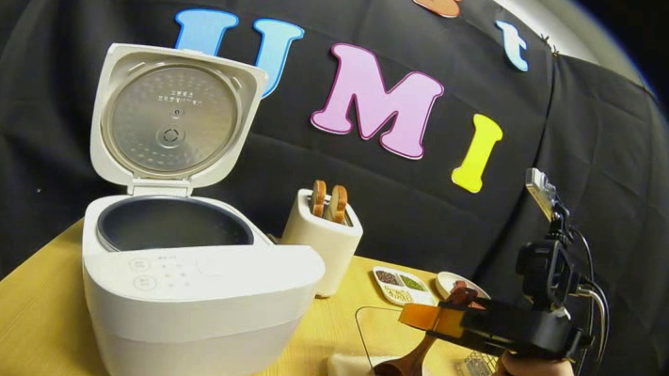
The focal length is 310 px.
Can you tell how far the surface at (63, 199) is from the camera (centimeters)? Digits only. 58.4
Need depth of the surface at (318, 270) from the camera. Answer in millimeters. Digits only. 286
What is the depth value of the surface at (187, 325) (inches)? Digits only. 7.3
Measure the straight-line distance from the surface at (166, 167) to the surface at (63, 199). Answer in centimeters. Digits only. 50.4
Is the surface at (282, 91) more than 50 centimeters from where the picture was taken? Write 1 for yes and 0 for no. 1
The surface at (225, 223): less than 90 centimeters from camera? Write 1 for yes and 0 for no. 1
